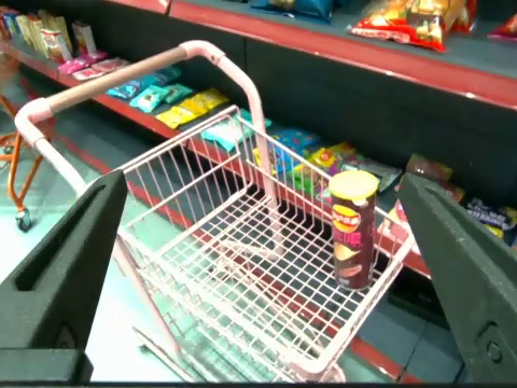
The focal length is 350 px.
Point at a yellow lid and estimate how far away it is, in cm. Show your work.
Position in the image: (352, 184)
Edge pixels: (329, 185), (377, 185)
Size in the image = 377 - 329 = 48 px
True size ≈ 6.7 cm
Depth = focal length · true size / size in the image = 350 · 6.7 / 48 = 48.9 cm
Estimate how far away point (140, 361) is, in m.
1.095
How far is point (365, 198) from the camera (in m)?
0.489
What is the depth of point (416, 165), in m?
0.965
